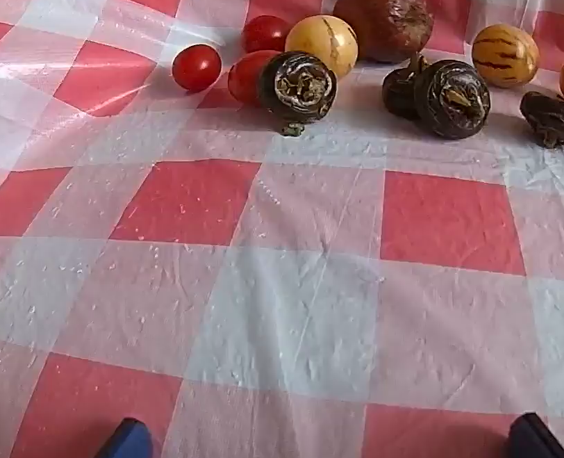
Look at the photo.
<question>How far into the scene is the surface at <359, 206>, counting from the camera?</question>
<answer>17.3 centimeters</answer>
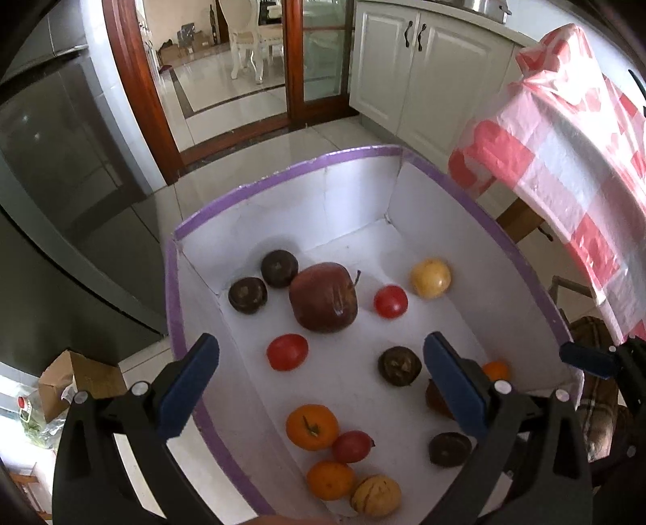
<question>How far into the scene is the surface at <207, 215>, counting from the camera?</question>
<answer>18.2 centimeters</answer>
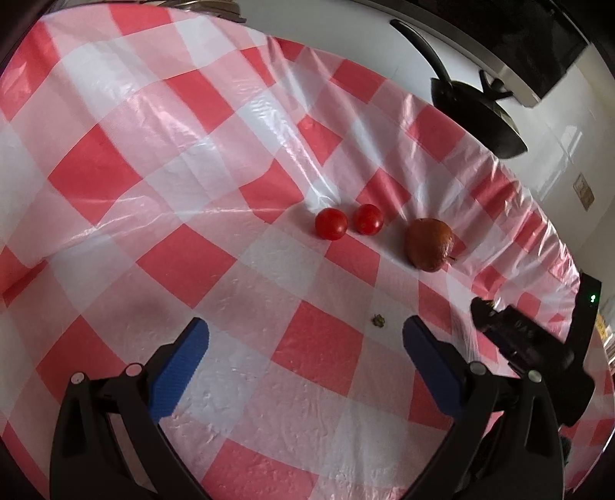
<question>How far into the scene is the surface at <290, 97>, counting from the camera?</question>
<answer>24.0 centimeters</answer>
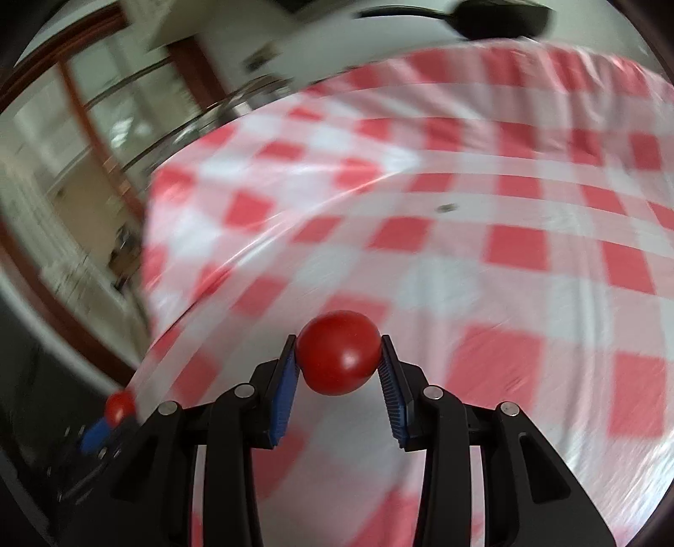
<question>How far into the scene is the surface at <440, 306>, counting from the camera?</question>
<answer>17.1 centimeters</answer>
